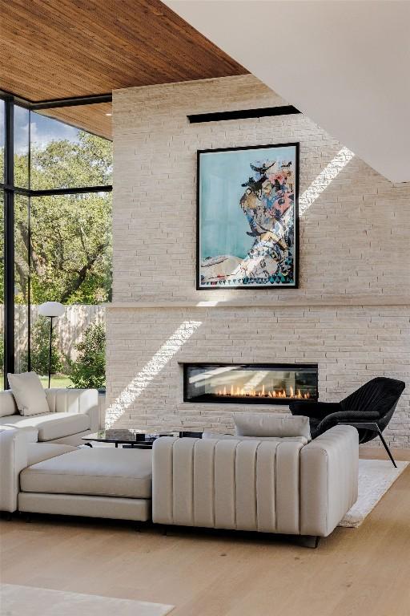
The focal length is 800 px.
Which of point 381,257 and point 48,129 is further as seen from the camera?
point 48,129

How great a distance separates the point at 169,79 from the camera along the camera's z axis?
9312 mm

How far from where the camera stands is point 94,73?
9.18 meters

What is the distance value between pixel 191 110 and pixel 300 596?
663 cm

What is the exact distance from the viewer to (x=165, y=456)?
199 inches

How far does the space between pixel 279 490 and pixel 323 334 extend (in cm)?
417

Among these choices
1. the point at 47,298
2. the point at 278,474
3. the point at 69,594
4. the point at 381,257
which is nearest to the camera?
the point at 69,594

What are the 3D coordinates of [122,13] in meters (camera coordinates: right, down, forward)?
(-0.74, -2.64, 7.20)

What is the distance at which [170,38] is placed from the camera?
790cm

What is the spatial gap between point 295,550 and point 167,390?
4.74 meters

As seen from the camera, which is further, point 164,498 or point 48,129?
point 48,129

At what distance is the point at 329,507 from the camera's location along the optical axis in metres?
4.81

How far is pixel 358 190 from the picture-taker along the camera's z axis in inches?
343

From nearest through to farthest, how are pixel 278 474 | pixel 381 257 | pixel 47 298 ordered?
pixel 278 474 < pixel 381 257 < pixel 47 298

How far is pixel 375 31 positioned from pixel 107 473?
3172 mm

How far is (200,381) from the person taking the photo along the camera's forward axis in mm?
9406

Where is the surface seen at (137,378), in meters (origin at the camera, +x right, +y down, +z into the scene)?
(-0.80, 0.84, 9.53)

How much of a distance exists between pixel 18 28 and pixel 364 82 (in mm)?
4458

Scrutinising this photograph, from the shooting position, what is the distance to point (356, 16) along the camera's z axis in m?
3.45

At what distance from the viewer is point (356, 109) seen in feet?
16.7

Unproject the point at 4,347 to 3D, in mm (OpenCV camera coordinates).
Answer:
(-2539, 502, 10172)

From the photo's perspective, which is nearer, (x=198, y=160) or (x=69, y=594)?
(x=69, y=594)

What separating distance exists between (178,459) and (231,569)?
83cm
